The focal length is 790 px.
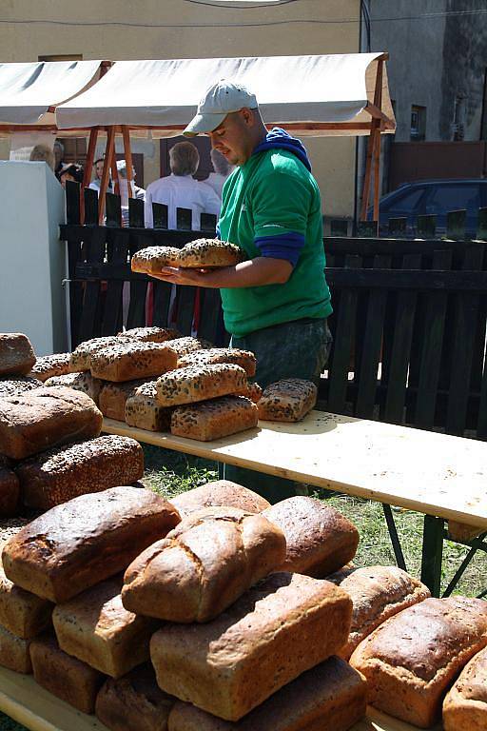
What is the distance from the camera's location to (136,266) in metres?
3.25

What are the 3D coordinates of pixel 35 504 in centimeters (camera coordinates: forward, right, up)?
(201, -53, -35)

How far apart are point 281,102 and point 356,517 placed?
15.0ft

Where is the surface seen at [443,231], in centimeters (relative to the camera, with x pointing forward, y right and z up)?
(1074, 272, 181)

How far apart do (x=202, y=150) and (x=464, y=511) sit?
1460 cm

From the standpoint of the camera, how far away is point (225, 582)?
1465 mm

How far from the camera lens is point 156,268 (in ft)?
10.5

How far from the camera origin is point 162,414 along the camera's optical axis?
9.09ft

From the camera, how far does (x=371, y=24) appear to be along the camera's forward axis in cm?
1541

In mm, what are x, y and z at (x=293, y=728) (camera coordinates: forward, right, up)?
(1432, 90, -656)

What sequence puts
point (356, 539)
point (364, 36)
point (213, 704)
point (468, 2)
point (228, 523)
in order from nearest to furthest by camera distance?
point (213, 704) → point (228, 523) → point (356, 539) → point (364, 36) → point (468, 2)

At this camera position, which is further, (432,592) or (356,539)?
(432,592)

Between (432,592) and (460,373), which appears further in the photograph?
(460,373)

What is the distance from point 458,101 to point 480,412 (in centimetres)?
1726

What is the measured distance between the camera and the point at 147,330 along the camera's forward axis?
3.43 meters

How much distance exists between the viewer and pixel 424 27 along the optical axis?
693 inches

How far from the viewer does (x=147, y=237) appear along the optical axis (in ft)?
18.2

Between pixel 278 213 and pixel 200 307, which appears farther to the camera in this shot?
pixel 200 307

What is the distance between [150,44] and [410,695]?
16.3 meters

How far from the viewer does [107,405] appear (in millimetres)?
2961

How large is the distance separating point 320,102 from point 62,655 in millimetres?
6522

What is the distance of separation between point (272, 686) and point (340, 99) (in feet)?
21.7

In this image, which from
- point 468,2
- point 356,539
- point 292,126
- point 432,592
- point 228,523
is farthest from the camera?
point 468,2
